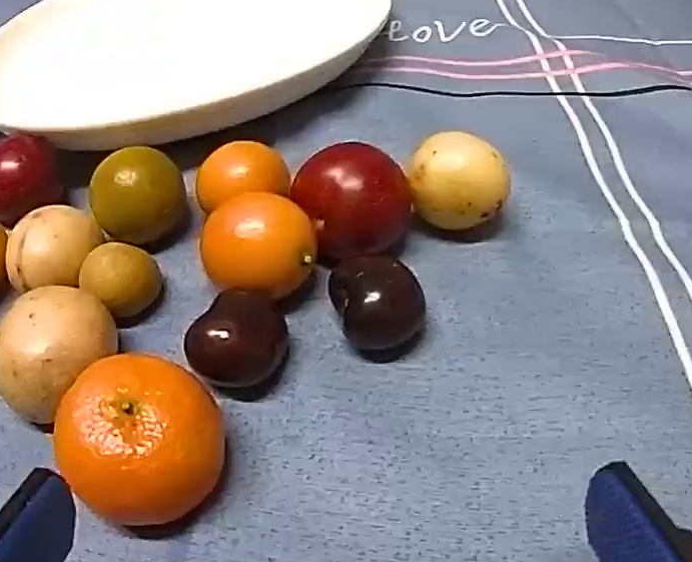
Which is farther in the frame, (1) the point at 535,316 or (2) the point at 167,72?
(2) the point at 167,72

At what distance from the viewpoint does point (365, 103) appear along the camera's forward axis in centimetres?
29.6

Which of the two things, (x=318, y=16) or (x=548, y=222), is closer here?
(x=548, y=222)

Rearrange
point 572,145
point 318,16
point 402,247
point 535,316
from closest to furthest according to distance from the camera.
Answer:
point 535,316, point 402,247, point 572,145, point 318,16

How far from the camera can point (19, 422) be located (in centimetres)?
17.9

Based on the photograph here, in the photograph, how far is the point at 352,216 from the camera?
204 millimetres

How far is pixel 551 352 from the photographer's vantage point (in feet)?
0.623

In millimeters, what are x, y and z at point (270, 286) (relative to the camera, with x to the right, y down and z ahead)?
(-24, 2, 196)

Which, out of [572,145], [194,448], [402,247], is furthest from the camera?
[572,145]

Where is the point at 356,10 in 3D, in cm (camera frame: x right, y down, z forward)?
(0.7, -16.5, 35.1)

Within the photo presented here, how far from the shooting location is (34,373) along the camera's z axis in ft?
0.537

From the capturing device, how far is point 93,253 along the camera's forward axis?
20.3 cm

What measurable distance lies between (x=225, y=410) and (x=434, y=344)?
69 millimetres

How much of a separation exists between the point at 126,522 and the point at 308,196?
0.120 m

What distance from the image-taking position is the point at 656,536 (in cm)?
7.9

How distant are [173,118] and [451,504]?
0.183 metres

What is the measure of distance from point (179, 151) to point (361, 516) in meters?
0.190

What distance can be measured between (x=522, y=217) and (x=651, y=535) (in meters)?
0.171

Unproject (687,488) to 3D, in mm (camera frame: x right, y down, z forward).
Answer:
(98, 59, 150)

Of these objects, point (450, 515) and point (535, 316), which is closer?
point (450, 515)

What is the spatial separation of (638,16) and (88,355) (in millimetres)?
397

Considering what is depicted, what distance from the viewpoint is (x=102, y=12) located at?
0.392 meters

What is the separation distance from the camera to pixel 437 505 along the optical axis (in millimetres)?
156
